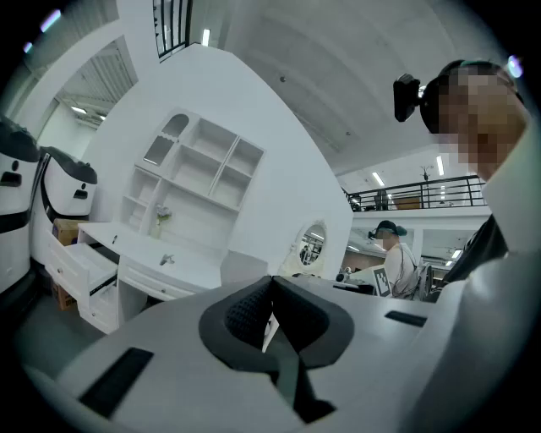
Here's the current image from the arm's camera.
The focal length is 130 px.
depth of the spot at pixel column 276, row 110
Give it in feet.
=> around 5.0 ft
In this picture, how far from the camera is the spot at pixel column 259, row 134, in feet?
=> around 4.6 ft
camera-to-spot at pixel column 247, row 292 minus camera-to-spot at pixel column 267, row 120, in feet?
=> around -4.5 ft
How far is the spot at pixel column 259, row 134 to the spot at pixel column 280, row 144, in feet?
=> around 1.0 ft
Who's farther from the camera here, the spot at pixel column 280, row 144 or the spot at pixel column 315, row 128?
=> the spot at pixel column 315, row 128
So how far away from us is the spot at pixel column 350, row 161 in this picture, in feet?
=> around 15.3 ft
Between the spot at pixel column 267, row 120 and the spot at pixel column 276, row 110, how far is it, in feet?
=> around 1.0 ft
